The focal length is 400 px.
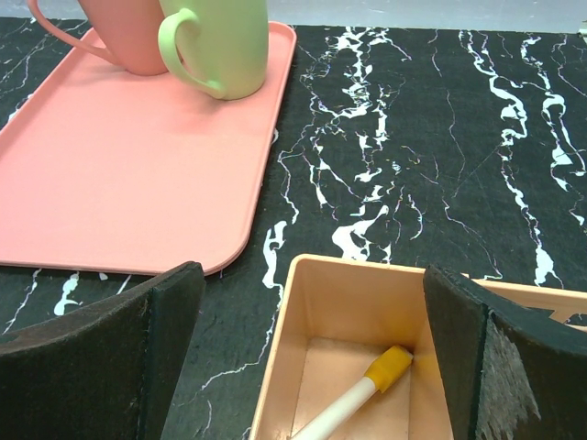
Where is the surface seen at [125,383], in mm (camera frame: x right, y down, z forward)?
(-40, 39, 97)

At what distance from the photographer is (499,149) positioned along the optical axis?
309 mm

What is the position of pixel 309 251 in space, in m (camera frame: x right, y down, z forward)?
(0.011, 0.021, 0.266)

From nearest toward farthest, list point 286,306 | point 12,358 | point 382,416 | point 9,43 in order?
1. point 12,358
2. point 286,306
3. point 382,416
4. point 9,43

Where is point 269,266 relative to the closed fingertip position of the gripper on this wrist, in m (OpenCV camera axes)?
(-0.022, 0.011, 0.112)

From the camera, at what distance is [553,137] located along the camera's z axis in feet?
1.02

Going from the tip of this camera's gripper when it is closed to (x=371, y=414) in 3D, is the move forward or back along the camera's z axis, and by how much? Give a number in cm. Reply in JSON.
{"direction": "forward", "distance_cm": 5.2}

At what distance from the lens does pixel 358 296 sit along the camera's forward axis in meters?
0.18

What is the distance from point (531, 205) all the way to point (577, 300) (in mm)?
150

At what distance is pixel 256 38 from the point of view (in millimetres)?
327

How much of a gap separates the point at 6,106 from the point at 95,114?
3.59 inches

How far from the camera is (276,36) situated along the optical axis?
0.43 m

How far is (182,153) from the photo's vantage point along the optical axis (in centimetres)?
33.0

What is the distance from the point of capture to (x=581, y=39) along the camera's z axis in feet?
1.29

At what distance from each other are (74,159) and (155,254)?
126mm

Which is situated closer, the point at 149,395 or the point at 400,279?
the point at 149,395

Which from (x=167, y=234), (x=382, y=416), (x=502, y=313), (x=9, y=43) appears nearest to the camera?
(x=502, y=313)

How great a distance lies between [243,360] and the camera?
226 millimetres

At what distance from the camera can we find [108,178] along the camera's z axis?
319 millimetres

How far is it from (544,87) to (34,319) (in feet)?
1.46

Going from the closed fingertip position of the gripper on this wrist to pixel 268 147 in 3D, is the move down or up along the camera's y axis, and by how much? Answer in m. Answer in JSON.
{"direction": "up", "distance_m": 0.075}

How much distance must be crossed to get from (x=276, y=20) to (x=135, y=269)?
0.34 m

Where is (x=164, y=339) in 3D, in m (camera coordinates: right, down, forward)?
(-0.037, 0.035, 0.119)

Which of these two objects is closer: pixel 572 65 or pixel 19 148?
pixel 19 148

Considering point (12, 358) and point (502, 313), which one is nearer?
point (12, 358)

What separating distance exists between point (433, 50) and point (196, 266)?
0.36 metres

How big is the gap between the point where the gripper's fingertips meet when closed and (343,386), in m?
0.10
